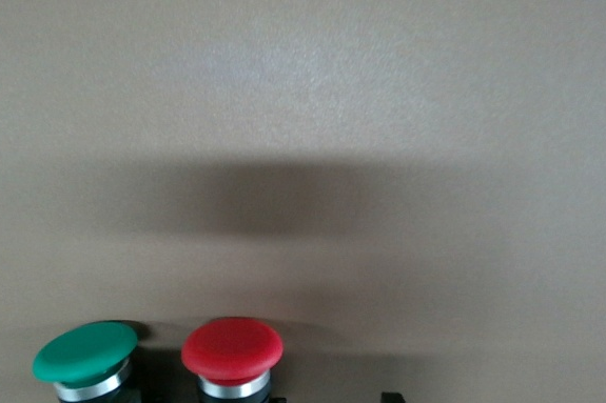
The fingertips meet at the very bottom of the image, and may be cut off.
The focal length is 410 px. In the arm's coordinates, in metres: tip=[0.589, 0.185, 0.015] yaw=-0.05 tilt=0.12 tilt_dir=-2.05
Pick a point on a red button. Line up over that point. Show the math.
Red button: at (229, 351)
Where the gripper would land: (264, 402)
Error right in the image ≈ -0.012 m
Error up in the image ≈ 0.024 m
Image right, in the arm's axes = (cos(yaw), sin(yaw)) = (cos(-0.05), sin(-0.05)) = (0.999, -0.050)
Image up, in the arm's axes = (-sin(yaw), cos(yaw)) = (0.050, 0.999)
Move = error right × image right + error up × image up = -0.012 × (0.999, -0.050) + 0.024 × (0.050, 0.999) = (-0.011, 0.025) m
Goal = tip + move = (0.589, 0.185) + (-0.011, 0.025) = (0.578, 0.210) m
Distance to move = √((-0.011)² + 0.025²) = 0.027 m
Lined up before moving (within 0.02 m)? 0.027 ≥ 0.02, so no
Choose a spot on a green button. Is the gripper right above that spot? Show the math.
Green button: at (85, 355)
Where the gripper would land: (264, 402)
Error right in the image ≈ -0.067 m
Error up in the image ≈ 0.024 m
Image right, in the arm's axes = (cos(yaw), sin(yaw)) = (cos(-0.05), sin(-0.05)) = (0.999, -0.050)
Image up, in the arm's axes = (-sin(yaw), cos(yaw)) = (0.050, 0.999)
Move = error right × image right + error up × image up = -0.067 × (0.999, -0.050) + 0.024 × (0.050, 0.999) = (-0.066, 0.027) m
Goal = tip + move = (0.589, 0.185) + (-0.066, 0.027) = (0.523, 0.212) m
Distance to move = √((-0.066)² + 0.027²) = 0.071 m
Lined up (within 0.02 m)? 0.071 ≥ 0.02, so no
